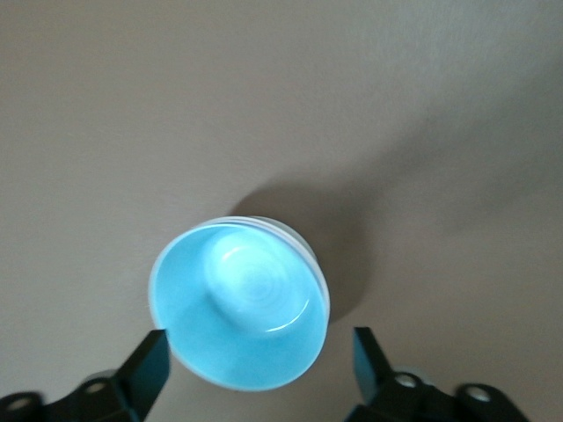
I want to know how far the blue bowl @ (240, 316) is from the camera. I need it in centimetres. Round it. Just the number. 25
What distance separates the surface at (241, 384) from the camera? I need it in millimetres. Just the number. 210
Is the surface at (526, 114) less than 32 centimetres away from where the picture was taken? Yes.
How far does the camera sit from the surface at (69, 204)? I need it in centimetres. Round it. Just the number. 29
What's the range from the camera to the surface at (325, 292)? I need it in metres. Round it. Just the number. 0.20
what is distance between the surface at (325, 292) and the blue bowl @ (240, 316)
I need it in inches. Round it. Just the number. 3
